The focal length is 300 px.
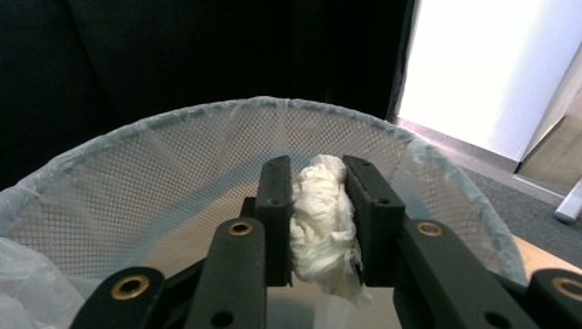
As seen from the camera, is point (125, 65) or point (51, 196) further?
point (125, 65)

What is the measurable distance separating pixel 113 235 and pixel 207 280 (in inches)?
7.33

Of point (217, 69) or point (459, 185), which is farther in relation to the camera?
point (217, 69)

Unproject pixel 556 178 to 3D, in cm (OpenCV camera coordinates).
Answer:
(134.9, 7.5, 150.1)

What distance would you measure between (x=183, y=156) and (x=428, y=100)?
176.6 centimetres

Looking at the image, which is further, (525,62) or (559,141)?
(559,141)

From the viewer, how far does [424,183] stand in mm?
172

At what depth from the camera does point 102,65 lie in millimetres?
1000

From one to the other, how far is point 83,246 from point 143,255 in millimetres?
55

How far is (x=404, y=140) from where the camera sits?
0.18 meters

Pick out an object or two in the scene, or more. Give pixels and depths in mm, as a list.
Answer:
- crumpled white paper wad [323, 221]: 85 mm

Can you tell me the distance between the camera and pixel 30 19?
0.83m

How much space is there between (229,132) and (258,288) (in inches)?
7.75

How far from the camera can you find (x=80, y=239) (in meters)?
0.18

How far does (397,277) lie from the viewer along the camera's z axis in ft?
0.25

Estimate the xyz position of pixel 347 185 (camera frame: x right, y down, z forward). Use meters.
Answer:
(0.019, 0.007, 0.097)

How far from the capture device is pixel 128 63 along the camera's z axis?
1.04 meters

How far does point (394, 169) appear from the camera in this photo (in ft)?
0.63
